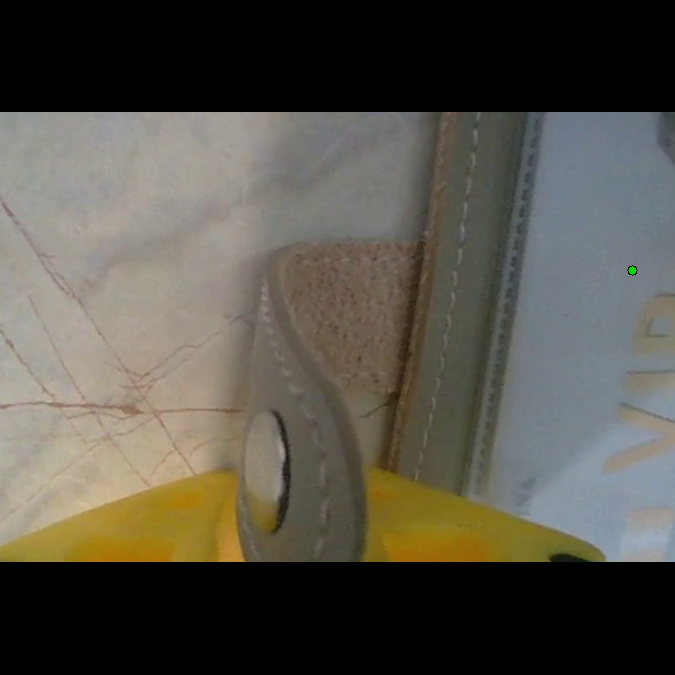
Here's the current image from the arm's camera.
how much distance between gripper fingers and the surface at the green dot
roughly 6 centimeters
